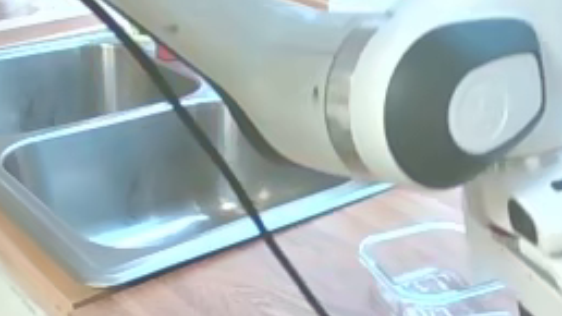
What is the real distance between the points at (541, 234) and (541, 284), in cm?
7.4
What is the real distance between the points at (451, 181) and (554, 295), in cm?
12.3
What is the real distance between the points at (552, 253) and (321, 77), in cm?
16.5
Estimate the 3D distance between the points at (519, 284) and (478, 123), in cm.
18.2
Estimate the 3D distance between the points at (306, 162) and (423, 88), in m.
0.116
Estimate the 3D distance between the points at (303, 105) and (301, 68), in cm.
2.1
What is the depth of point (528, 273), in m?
0.568
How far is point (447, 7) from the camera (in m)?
0.444
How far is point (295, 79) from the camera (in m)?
0.483
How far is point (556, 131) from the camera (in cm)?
50.6
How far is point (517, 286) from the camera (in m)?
0.597
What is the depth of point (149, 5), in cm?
44.1
